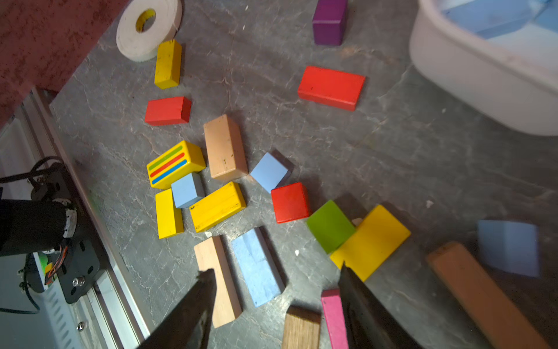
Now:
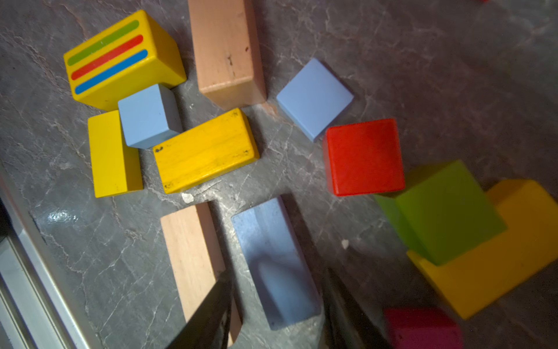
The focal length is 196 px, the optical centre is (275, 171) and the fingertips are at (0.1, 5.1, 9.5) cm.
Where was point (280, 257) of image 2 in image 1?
[258, 263]
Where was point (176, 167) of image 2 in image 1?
[201, 216]
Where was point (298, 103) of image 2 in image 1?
[260, 176]
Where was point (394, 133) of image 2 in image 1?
[301, 190]
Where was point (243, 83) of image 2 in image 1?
[231, 171]
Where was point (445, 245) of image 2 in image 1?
[329, 243]
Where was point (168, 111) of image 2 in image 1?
[197, 186]
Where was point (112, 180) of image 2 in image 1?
[167, 228]
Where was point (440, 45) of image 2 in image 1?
[334, 135]
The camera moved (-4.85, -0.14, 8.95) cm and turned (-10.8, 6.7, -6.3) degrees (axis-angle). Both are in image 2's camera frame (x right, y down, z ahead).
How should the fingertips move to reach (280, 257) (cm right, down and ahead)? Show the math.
In image 1: (258, 263)
Lens distortion: small
With the camera's turn undone = (258, 263) rotated by (10.8, -6.7, 6.3) degrees = (229, 219)
Disparity in x = 229 - 280 = -51 px
Pixels from centre = 229 - 275 = -46 px
Depth = (focal length * move right - pixels from centre * move ahead) / disparity = (196 * (-4.85) - (-46) * 8.95) / (-51) = (-950.6 - (-411.7)) / (-51) = -538.9 / (-51) = 10.6 cm
Right of the camera ≈ 0.3 cm
Down from the camera ≈ 4.4 cm
Offset = (right, down, depth) - fingertips = (0.3, 4.4, 10.6) - (0.1, 5.1, 9.5) = (0.2, -0.7, 1.1) cm
Would the fingertips close on that exact spot? maybe
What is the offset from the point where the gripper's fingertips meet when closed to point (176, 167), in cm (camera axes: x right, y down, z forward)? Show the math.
In image 1: (201, 216)
Lens distortion: small
With the camera's turn undone = (201, 216) rotated by (10.8, -6.7, 6.3) degrees = (173, 170)
Disparity in x = 173 - 176 = -3 px, too small to triangulate
Depth by eye ≈ 11.6 cm
Right of the camera = (x - centre x) * depth / focal length = (176 - 275) * 11.6 / 196 = -5.9 cm
Down from the camera = (y - centre y) * depth / focal length = (167 - 171) * 11.6 / 196 = -0.2 cm
Offset = (right, down, depth) - fingertips = (-5.9, -0.2, 11.6) - (0.1, 5.1, 9.5) = (-6.0, -5.3, 2.1) cm
Would the fingertips close on that exact spot? no
